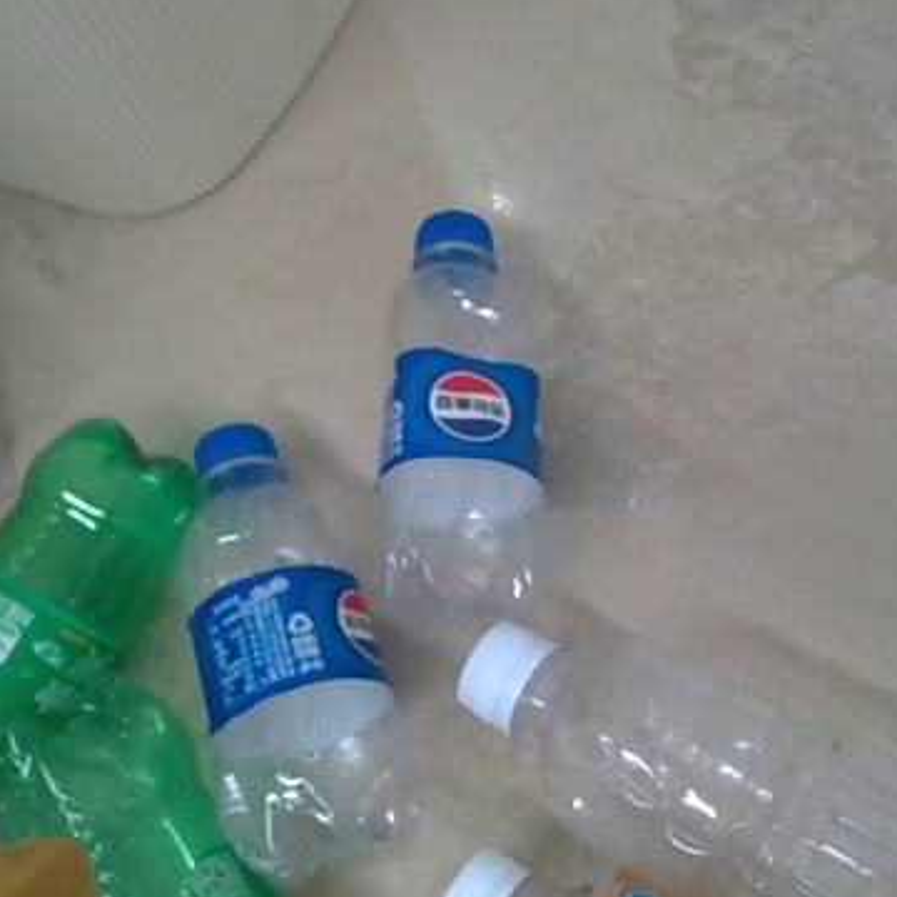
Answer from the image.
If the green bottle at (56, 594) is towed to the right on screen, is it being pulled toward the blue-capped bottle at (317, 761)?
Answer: yes
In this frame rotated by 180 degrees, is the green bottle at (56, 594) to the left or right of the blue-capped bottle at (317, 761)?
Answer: right
